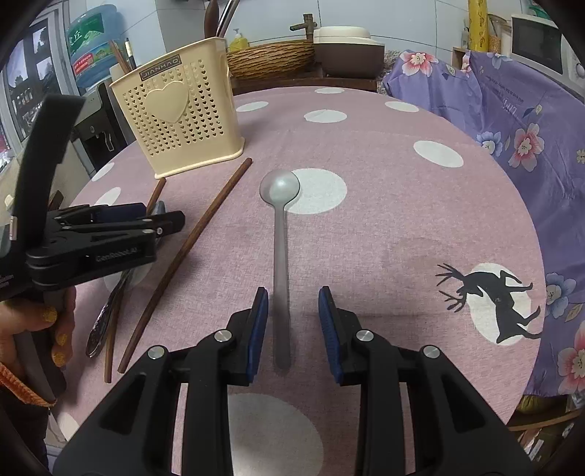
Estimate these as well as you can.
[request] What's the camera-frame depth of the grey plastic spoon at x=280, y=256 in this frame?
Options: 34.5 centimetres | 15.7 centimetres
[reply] 15.7 centimetres
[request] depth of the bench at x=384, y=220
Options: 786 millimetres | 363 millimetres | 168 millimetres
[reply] 168 millimetres
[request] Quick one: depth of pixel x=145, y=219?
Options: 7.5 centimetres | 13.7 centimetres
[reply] 13.7 centimetres
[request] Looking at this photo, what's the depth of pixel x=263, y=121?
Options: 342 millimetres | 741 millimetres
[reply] 342 millimetres
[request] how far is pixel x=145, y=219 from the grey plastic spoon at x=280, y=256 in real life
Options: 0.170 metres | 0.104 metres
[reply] 0.104 metres
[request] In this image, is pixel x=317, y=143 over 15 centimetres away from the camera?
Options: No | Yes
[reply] Yes
